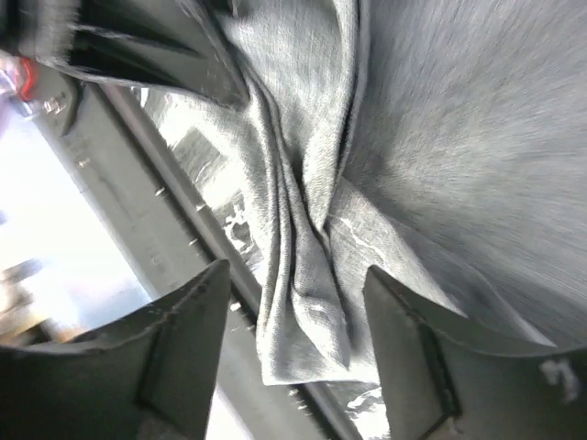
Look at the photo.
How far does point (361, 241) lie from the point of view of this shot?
Its depth is about 18.1 cm.
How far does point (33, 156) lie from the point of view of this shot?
Its depth is about 42.0 cm.
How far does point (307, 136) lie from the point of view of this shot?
Its depth is about 17.8 cm.
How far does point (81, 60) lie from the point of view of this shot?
Its depth is about 13.7 cm.
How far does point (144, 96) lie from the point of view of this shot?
Its depth is about 25.5 cm.
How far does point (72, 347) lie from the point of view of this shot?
Its depth is about 6.4 cm.
